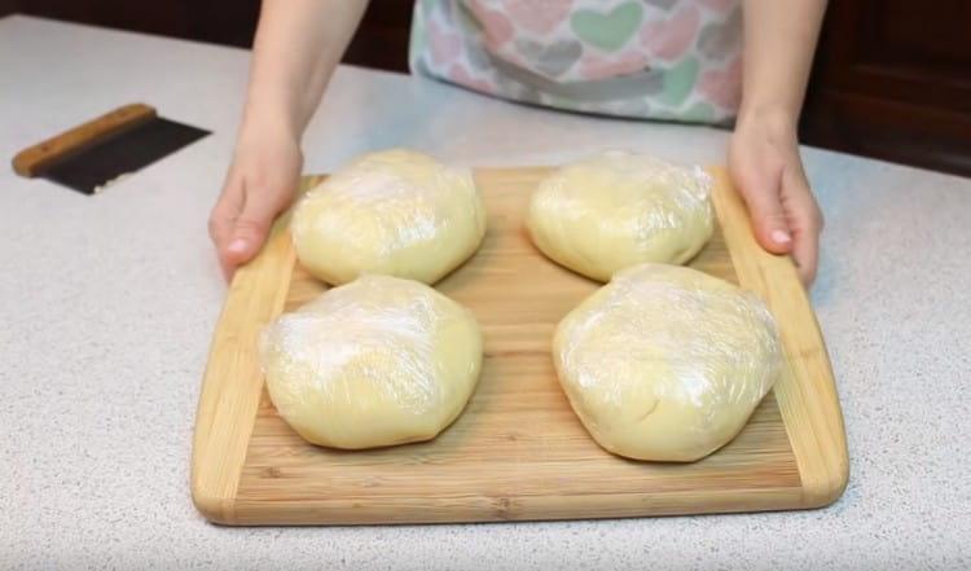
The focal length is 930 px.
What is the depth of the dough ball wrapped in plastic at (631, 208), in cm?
86.6
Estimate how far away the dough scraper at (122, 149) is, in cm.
120.1
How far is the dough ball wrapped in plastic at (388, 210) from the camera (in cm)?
86.0
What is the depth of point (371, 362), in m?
0.700
